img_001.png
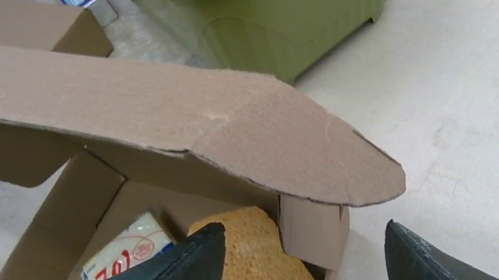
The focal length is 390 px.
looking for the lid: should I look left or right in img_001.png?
left

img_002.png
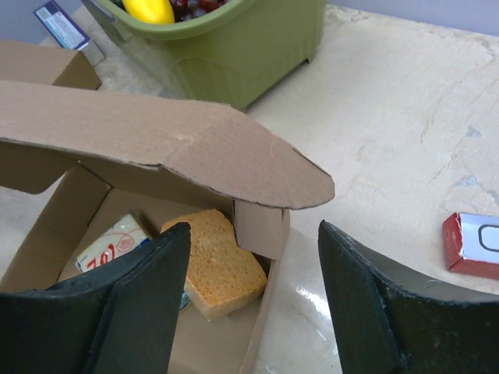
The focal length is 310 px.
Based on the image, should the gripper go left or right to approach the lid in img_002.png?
left

